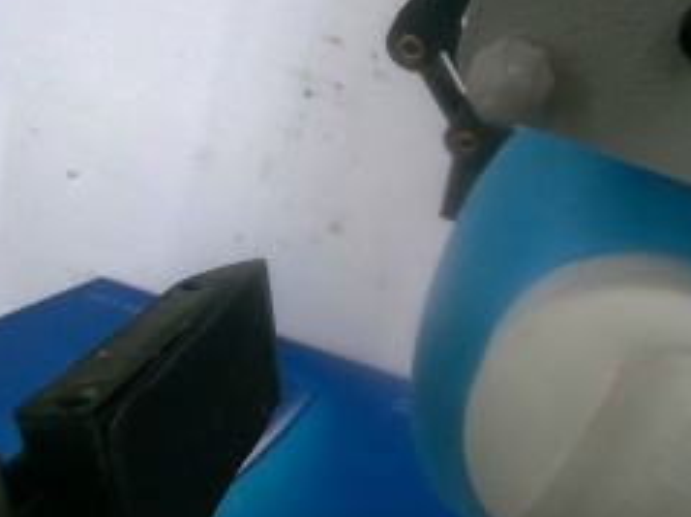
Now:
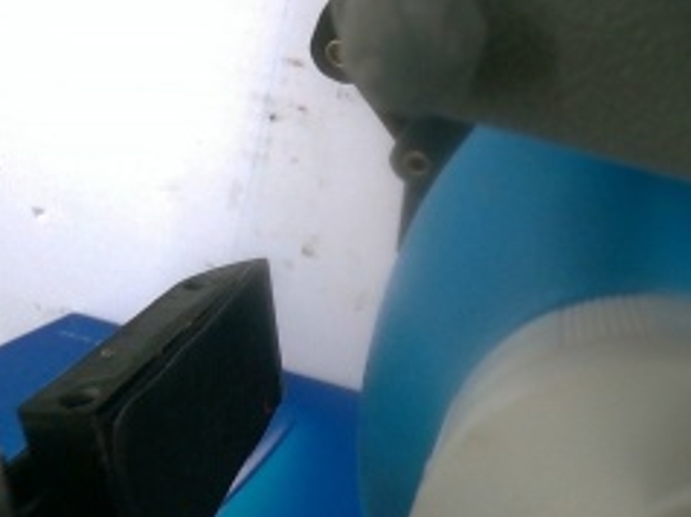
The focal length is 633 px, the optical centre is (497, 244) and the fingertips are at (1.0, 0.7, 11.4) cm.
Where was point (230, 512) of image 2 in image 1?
[253, 475]
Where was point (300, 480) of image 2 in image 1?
[322, 452]
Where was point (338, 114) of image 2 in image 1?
[373, 93]
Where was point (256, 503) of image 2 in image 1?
[280, 468]
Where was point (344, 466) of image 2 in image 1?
[365, 440]
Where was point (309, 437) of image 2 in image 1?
[330, 411]
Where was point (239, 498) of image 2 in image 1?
[259, 466]
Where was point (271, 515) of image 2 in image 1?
[295, 481]
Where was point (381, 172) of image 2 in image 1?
[416, 153]
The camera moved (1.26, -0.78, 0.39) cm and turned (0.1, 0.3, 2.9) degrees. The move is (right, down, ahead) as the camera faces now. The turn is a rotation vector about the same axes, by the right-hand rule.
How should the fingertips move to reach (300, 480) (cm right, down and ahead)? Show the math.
In image 1: (322, 452)
Lens distortion: small
With the camera's turn undone = (322, 452) rotated by (-0.1, -0.3, -2.9) degrees = (329, 462)
Disparity in x = 329 - 300 = 29 px
Pixels from centre = 329 - 497 = -168 px
Depth = (focal length * move right - pixels from centre * move ahead) / disparity = (633 * 1.26 - (-168) * 0.39) / 29 = (797.58 - (-65.52)) / 29 = 863.1 / 29 = 29.8 cm
Right of the camera = (x - centre x) * depth / focal length = (300 - 497) * 29.8 / 633 = -9.3 cm
Down from the camera = (y - centre y) * depth / focal length = (480 - 244) * 29.8 / 633 = 11.1 cm
From the fingertips = (right, down, depth) - fingertips = (-9.3, 11.1, 29.8) - (1.0, 0.7, 11.4) = (-10.3, 10.4, 18.4) cm
If I closed now, would that point be between the fingertips? no
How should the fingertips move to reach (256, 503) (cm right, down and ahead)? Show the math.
In image 1: (280, 468)
Lens distortion: small
With the camera's turn undone = (280, 468) rotated by (-0.1, -0.3, -2.9) degrees = (288, 480)
Disparity in x = 288 - 256 = 32 px
Pixels from centre = 288 - 497 = -209 px
Depth = (focal length * move right - pixels from centre * move ahead) / disparity = (633 * 1.26 - (-209) * 0.39) / 32 = (797.58 - (-81.51)) / 32 = 879.09 / 32 = 27.5 cm
Right of the camera ~ -10.5 cm
Down from the camera ~ 11.4 cm
From the fingertips = (right, down, depth) - fingertips = (-10.5, 11.4, 27.5) - (1.0, 0.7, 11.4) = (-11.5, 10.7, 16.1) cm
If I closed now, would that point be between the fingertips? no
